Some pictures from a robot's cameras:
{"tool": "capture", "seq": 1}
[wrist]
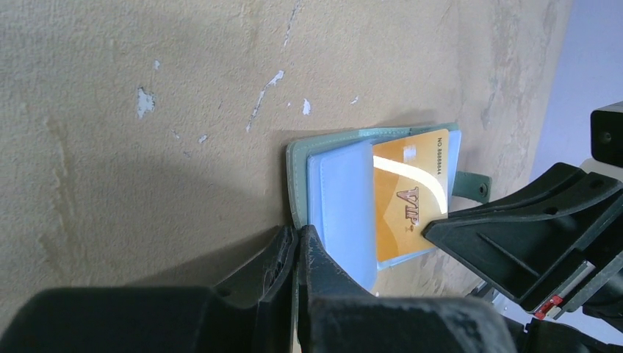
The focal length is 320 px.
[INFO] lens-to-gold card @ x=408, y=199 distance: 20 cm
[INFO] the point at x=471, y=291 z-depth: 46 cm
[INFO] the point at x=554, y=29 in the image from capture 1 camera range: 49 cm
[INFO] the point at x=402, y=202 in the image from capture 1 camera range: 20 cm
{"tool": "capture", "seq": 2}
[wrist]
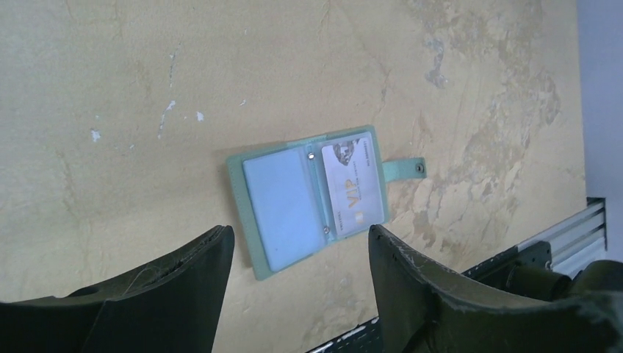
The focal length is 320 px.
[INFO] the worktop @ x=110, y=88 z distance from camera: 22 cm
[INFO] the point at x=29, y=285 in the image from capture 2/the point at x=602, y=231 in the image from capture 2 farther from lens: the point at x=602, y=231 in the image from capture 2
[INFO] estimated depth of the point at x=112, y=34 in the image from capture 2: 22 cm
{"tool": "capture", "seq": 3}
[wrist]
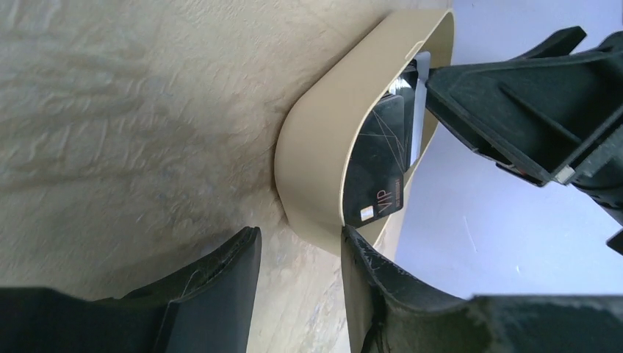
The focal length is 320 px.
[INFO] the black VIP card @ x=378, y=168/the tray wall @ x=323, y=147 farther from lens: the black VIP card
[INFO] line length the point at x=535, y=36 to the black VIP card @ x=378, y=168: 34 cm
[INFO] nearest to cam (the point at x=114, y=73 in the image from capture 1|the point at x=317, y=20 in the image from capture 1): the point at x=114, y=73 in the image from capture 1
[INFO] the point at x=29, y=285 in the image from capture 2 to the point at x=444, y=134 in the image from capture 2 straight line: 40 cm
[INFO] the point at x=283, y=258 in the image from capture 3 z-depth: 20 cm
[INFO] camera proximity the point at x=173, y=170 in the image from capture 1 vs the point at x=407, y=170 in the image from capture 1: the point at x=173, y=170 in the image from capture 1
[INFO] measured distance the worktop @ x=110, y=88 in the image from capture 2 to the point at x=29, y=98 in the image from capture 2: 4 cm
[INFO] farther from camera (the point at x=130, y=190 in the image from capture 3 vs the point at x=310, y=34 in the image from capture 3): the point at x=310, y=34 in the image from capture 3
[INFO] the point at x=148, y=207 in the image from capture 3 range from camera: 11 cm
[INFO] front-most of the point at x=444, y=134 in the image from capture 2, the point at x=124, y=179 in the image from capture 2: the point at x=124, y=179 in the image from capture 2
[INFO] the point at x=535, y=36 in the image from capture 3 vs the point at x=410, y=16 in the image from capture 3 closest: the point at x=410, y=16 in the image from capture 3
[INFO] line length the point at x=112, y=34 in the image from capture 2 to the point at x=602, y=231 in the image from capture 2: 78 cm
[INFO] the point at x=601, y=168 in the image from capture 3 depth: 18 cm
